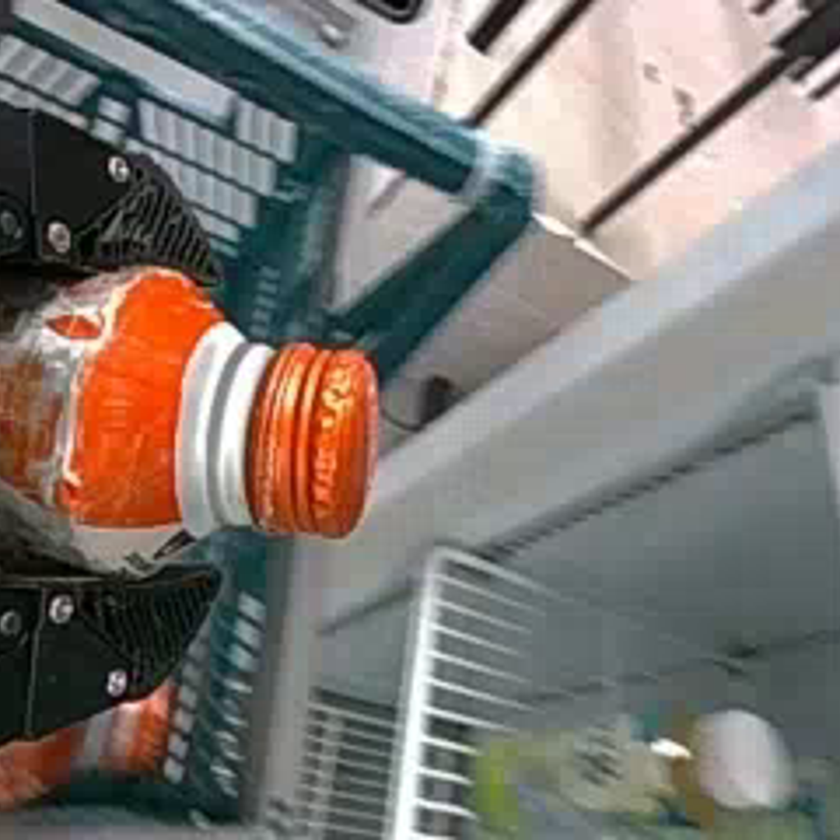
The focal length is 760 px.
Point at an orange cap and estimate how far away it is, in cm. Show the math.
Pixel: (309, 435)
Opposite edges: (303, 530), (322, 352)
Apparent span = sqrt((322 - 303)^2 + (530 - 352)^2) = 179 px
Physical span ≈ 3.4 cm
Distance from the camera = focal length * physical span / apparent span = 760 * 3.4 / 179 = 14.4 cm
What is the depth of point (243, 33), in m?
0.16
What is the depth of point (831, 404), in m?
0.31
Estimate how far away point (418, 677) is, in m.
0.45
